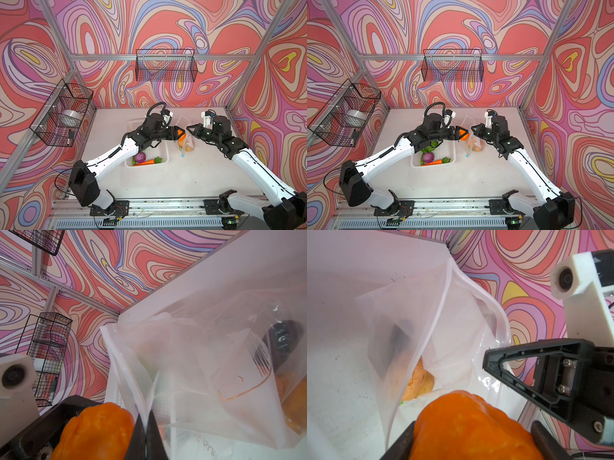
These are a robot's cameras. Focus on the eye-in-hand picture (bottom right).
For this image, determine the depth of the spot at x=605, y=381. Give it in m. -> 0.103
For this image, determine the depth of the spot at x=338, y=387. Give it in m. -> 0.285
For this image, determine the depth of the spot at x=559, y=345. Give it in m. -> 0.119
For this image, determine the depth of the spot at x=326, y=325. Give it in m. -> 0.308
